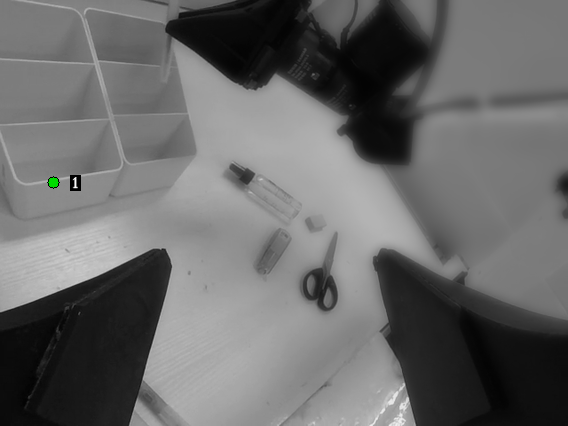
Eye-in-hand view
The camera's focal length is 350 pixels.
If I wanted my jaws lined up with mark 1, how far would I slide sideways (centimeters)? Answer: Close to 20.5 cm to the left.
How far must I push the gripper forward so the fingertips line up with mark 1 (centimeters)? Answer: Approx. 14.0 cm.
